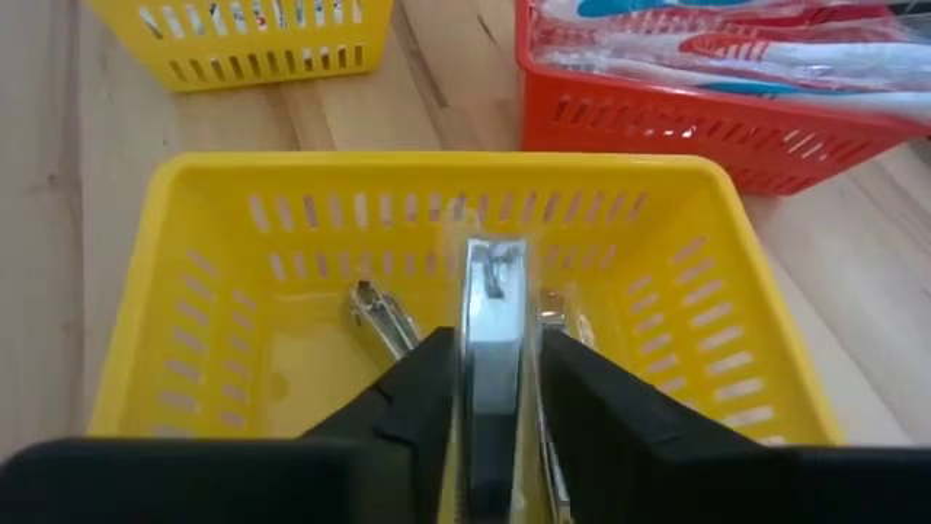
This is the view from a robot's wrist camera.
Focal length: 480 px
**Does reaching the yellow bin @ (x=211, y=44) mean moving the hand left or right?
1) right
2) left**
2

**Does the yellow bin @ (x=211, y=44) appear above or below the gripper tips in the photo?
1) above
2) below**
1

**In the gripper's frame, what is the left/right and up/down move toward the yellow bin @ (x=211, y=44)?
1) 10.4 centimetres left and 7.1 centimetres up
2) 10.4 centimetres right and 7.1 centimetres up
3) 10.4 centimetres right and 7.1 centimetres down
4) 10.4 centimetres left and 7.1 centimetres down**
1

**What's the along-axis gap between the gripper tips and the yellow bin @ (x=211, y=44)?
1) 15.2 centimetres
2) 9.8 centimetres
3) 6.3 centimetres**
2

